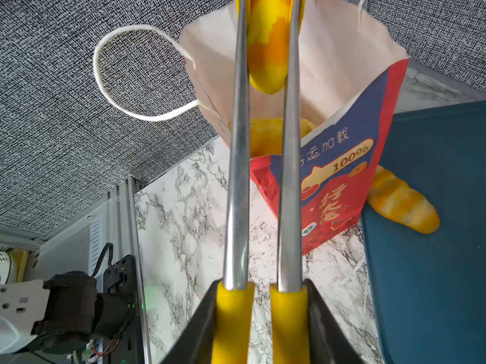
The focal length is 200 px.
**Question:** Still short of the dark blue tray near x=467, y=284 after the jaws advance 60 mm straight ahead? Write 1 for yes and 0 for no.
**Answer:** 1

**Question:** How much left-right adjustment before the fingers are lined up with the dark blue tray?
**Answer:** From here, 255 mm right.

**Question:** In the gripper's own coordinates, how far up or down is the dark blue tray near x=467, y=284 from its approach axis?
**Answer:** Move 139 mm down.

